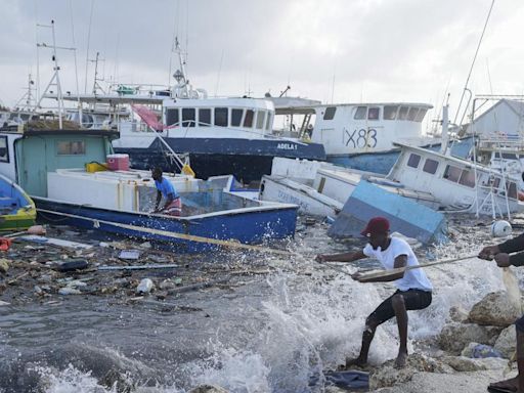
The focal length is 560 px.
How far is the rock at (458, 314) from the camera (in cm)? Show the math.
Endpoints: (449, 313), (468, 313)
True span ~ 24.3 cm
Span in pixels = 468 - 449 = 19 px
Depth = focal length * true span / span in pixels = 560 * 24.3 / 19 = 716.2 cm
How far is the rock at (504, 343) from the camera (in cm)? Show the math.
Endpoints: (512, 324), (502, 357)
True span ~ 34.8 cm
Span in pixels = sqrt((512 - 502)**2 + (357 - 324)**2) = 34 px
Depth = focal length * true span / span in pixels = 560 * 34.8 / 34 = 573.2 cm
